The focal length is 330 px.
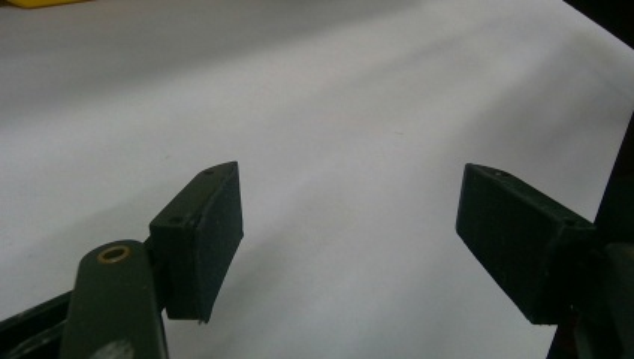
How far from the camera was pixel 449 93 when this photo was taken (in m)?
0.25

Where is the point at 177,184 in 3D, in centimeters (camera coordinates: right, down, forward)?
(-6.3, 0.2, 14.6)

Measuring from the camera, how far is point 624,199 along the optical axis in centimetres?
24.3

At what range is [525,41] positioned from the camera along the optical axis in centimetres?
34.6

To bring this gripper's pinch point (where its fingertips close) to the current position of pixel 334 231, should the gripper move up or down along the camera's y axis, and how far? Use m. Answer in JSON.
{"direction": "down", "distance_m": 0.023}

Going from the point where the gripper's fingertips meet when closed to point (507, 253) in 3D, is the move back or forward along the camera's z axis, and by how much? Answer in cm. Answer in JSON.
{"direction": "back", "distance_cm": 3.1}

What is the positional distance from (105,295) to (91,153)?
0.11 metres

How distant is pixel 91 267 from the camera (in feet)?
0.20

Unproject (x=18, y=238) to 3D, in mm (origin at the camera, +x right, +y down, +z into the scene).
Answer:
(-108, 21, 116)

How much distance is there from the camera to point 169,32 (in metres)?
0.20

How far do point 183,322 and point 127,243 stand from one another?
0.211ft

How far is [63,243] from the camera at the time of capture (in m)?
0.12

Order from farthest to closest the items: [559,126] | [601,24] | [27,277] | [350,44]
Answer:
[601,24]
[559,126]
[350,44]
[27,277]

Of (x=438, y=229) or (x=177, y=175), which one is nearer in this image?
(x=177, y=175)

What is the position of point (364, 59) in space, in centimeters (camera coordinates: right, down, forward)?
(3.5, -9.0, 24.2)

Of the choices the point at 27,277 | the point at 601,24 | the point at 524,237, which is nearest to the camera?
the point at 524,237

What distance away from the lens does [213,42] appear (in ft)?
0.66

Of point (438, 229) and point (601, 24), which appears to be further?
point (601, 24)

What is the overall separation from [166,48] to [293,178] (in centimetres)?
10.8

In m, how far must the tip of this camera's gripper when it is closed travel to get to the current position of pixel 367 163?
0.08

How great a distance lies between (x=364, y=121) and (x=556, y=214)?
5.70 inches

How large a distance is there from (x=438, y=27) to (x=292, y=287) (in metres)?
0.28

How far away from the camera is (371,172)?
18.6cm

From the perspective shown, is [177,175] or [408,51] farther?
[408,51]

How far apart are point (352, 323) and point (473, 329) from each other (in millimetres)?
62

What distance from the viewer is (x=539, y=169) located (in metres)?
0.24

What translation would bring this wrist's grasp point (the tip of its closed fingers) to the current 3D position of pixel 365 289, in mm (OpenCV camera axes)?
(12, 48, 36)
